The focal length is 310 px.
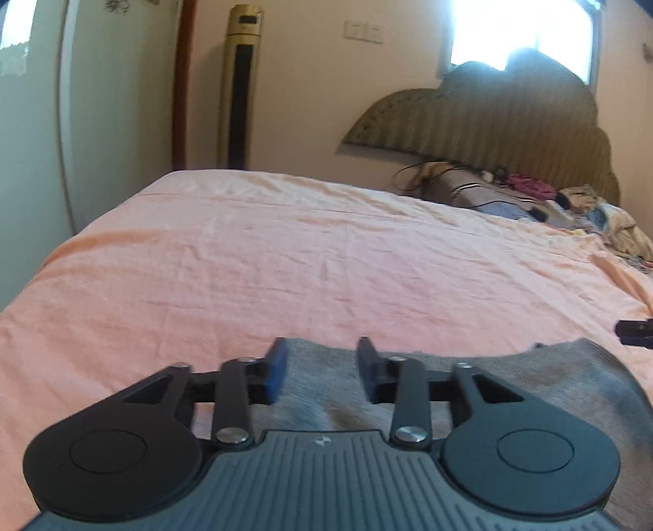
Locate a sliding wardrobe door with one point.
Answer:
(33, 123)

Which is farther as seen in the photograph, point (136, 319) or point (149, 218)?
point (149, 218)

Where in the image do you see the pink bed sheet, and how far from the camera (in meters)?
(286, 266), 0.334 meters

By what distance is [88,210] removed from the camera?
0.636m

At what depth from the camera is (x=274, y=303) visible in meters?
0.281

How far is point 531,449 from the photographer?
4.6 centimetres

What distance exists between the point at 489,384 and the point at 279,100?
131.0 cm

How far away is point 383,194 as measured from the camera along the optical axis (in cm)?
60.5

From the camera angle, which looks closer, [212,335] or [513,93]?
[212,335]

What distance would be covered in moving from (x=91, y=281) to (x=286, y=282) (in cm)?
21.3

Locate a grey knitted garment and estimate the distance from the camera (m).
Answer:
(531,380), 0.229 m

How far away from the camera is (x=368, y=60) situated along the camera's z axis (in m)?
1.060

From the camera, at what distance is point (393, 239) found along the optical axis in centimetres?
43.6

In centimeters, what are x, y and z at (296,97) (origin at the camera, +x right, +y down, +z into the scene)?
(-10.6, -73.3, 112.7)

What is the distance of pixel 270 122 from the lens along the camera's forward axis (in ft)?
3.853

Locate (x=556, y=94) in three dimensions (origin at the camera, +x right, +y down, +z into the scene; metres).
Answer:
(1.230, -0.936, 1.042)

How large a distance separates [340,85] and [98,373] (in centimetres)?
129.7

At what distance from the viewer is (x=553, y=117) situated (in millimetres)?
1113

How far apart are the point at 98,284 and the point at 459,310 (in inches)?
15.36

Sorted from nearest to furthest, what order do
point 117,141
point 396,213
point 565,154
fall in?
point 396,213 < point 117,141 < point 565,154

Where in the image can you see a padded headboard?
(490,114)

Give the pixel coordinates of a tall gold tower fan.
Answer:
(239, 86)
